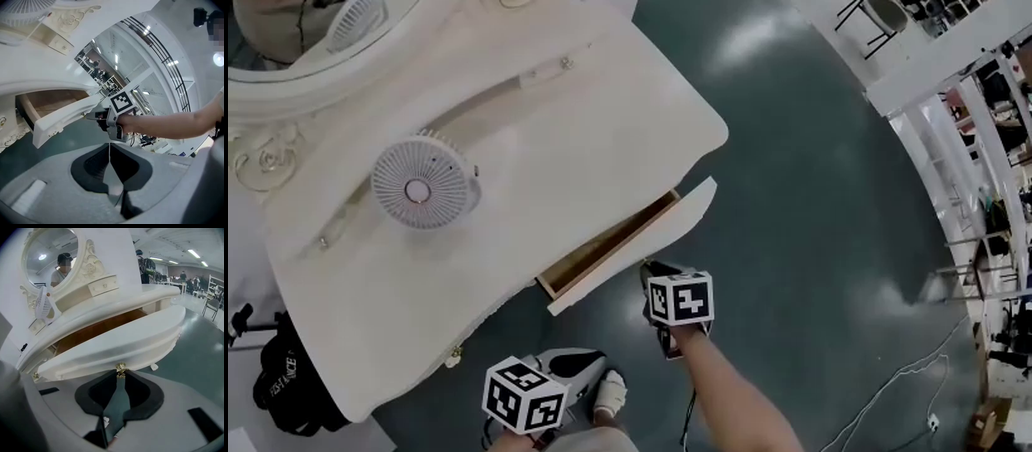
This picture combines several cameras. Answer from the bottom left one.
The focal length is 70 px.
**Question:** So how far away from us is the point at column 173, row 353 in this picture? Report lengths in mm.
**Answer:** Roughly 590 mm.

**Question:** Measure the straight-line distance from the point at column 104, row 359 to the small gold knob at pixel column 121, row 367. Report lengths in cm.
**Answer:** Just about 3.6 cm.

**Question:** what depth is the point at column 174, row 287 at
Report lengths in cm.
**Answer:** Depth: 12.6 cm.

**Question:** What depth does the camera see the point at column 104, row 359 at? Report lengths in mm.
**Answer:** Maybe 108 mm.

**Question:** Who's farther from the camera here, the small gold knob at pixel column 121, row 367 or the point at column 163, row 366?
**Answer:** the point at column 163, row 366

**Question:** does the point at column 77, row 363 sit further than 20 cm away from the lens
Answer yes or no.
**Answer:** no

